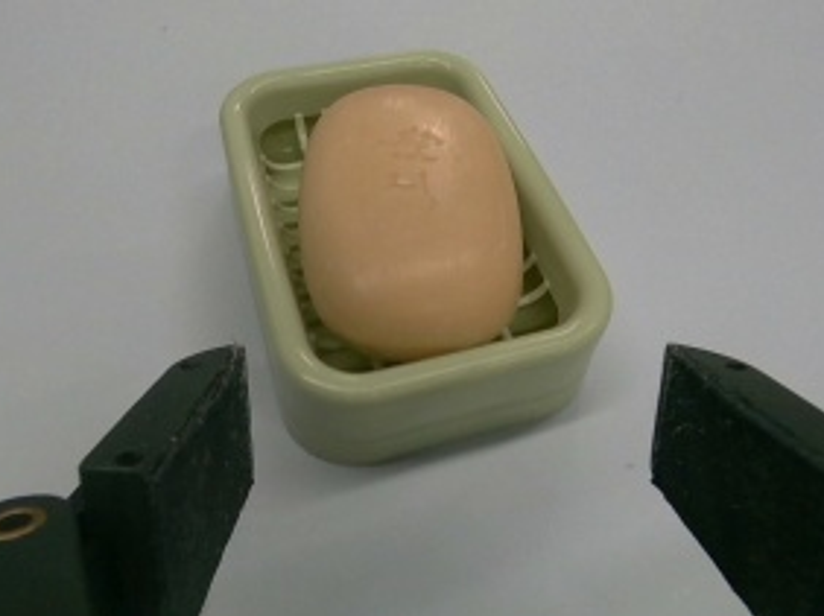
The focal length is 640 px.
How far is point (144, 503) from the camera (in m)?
0.068
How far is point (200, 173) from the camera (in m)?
0.219
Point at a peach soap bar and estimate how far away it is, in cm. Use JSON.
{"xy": [410, 220], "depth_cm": 15.0}
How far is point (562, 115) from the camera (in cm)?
23.9
